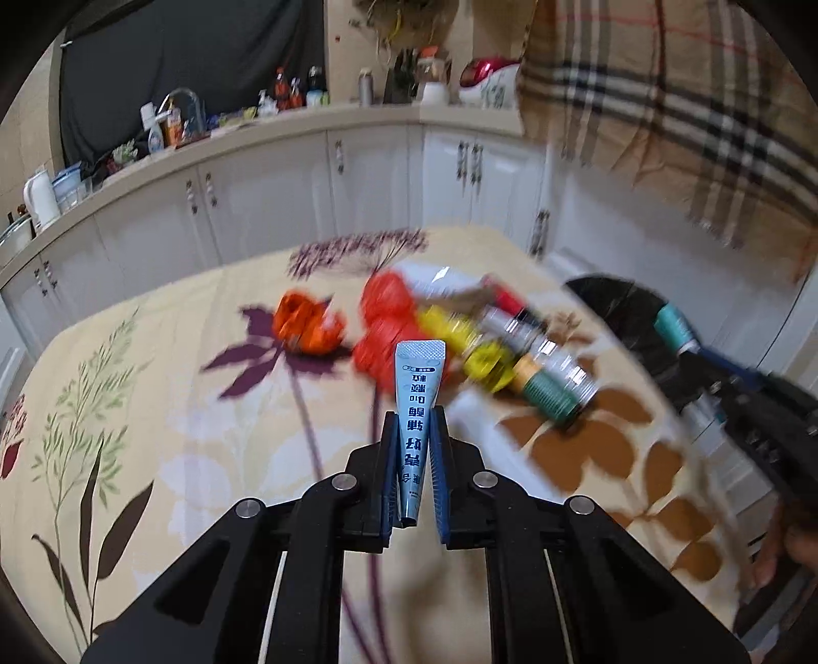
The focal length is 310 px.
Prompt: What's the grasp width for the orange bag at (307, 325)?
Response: Approximately 4.2 centimeters.

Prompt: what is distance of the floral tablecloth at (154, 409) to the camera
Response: Depth: 18.2 centimeters.

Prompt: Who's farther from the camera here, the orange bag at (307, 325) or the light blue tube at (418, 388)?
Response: The orange bag is further away.

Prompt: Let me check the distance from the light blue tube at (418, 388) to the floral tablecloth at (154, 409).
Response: Estimated: 21.8 centimeters.

